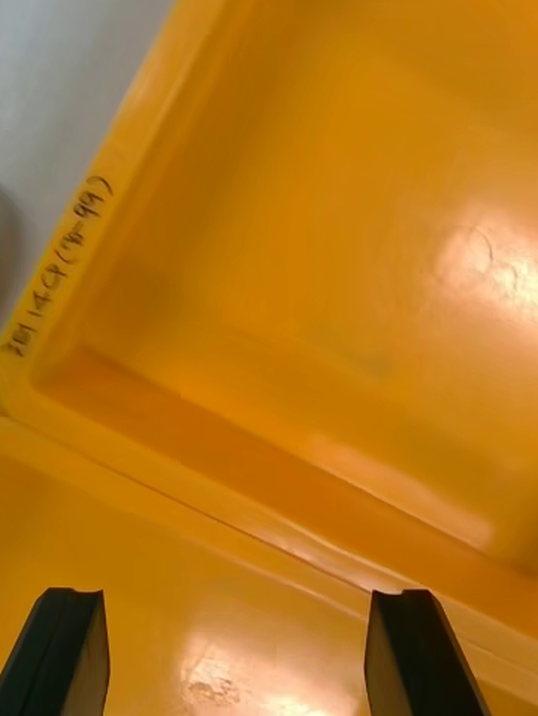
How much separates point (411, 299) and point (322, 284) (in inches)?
1.86

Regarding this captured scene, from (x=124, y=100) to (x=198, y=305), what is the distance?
11.2 cm

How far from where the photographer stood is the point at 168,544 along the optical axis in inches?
12.92

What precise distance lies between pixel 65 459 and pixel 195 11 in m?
0.179

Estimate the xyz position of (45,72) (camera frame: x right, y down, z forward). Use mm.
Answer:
(-103, -132, 259)

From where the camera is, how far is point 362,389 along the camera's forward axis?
1.036ft

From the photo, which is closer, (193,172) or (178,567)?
(193,172)

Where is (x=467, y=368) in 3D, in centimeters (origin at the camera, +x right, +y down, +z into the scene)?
(10.5, 0.5, 31.9)

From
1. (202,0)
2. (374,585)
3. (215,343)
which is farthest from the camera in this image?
(215,343)

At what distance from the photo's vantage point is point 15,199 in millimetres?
273

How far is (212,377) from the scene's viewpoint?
306 mm

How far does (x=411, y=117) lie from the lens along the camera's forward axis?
0.281 m

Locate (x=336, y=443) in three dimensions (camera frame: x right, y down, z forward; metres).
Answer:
(0.036, 0.045, 0.323)

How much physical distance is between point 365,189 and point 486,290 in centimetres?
8.3

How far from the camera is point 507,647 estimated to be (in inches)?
11.40

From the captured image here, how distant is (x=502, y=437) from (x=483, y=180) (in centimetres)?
13.9

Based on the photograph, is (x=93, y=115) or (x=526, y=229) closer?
(x=93, y=115)

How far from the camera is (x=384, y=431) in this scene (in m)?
0.324

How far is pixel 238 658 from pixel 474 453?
0.180m

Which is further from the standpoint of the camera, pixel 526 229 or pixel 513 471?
pixel 513 471

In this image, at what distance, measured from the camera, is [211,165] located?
10.89 inches

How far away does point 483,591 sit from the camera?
12.15 inches

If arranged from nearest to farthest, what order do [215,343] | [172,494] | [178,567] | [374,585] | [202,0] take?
[202,0] → [172,494] → [374,585] → [215,343] → [178,567]
